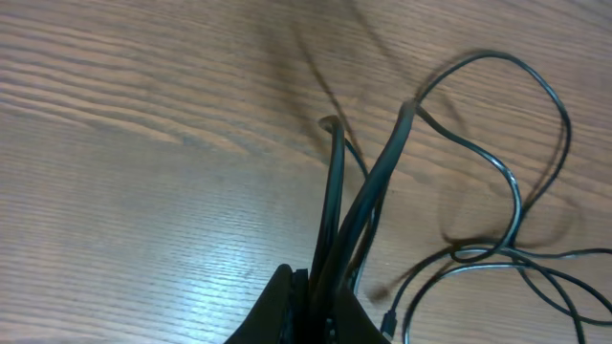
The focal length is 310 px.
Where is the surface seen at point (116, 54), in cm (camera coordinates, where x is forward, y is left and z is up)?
(26.6, 16.6, 10.2)

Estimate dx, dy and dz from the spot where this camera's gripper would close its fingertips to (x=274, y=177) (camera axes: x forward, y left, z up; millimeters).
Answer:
(191, 30, 29)

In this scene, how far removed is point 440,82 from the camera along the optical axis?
0.304 metres

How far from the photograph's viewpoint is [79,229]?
0.266m

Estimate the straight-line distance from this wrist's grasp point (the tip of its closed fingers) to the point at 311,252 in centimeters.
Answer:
20.1

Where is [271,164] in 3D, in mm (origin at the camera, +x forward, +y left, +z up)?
(285, 34, 7)

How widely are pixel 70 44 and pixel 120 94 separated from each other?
5.8cm

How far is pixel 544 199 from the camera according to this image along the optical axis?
322 millimetres

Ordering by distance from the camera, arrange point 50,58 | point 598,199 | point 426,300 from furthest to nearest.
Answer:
point 598,199, point 426,300, point 50,58

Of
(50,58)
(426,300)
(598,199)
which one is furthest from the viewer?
(598,199)

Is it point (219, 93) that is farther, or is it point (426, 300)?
point (426, 300)

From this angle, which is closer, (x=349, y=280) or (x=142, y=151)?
(x=142, y=151)

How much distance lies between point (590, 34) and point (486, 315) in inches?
12.36

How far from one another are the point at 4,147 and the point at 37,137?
0.027 meters

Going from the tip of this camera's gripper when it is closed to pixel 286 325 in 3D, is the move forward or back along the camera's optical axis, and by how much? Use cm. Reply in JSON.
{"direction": "back", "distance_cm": 2.7}

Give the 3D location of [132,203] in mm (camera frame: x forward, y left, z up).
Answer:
(271, 154, -27)

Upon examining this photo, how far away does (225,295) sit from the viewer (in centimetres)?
28.3

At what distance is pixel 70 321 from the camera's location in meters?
0.267

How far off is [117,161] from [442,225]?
0.309 metres

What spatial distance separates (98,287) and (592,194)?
497 mm

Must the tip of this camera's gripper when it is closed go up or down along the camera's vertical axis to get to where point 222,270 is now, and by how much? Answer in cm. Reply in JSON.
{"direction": "down", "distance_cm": 5.6}

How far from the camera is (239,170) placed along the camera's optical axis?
28.2 cm

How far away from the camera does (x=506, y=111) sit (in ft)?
1.030

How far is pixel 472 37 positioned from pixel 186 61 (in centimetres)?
27.6

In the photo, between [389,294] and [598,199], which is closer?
[389,294]

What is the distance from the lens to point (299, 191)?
0.289m

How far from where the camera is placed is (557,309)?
12.90 inches
